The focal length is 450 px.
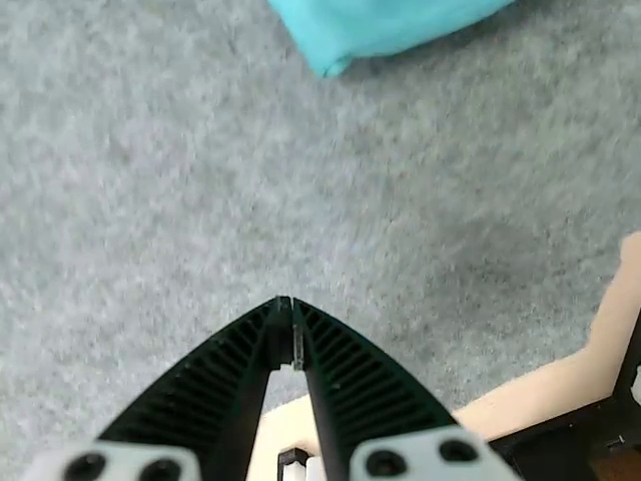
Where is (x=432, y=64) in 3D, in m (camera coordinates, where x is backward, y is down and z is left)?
(-0.209, -0.078, -0.056)

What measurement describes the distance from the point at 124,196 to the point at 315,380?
0.571 ft

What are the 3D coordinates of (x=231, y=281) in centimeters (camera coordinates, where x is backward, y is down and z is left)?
(-24.9, 2.5, 4.2)

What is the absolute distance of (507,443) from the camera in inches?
10.89

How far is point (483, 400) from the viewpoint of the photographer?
27.0cm

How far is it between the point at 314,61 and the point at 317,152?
0.046 meters

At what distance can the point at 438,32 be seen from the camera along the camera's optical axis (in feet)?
0.646

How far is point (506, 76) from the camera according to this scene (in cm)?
20.9

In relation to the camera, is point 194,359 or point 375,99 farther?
point 375,99

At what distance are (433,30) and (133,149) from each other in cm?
15.0

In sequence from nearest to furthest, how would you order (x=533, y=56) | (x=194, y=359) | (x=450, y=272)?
(x=194, y=359)
(x=533, y=56)
(x=450, y=272)

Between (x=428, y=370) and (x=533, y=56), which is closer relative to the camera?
(x=533, y=56)

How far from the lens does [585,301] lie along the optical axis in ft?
0.807

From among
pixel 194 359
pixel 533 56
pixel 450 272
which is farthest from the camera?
pixel 450 272

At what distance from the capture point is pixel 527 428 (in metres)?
0.276

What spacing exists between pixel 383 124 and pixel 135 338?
182mm

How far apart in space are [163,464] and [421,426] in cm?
4.4

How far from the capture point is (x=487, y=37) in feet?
0.669

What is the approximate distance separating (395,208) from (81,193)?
6.33 inches

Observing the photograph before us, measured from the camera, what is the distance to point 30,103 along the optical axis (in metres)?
0.221

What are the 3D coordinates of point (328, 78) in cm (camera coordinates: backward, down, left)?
(-21.2, -7.3, -0.9)

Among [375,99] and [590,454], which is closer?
[375,99]

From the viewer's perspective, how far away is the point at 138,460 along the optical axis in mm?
72
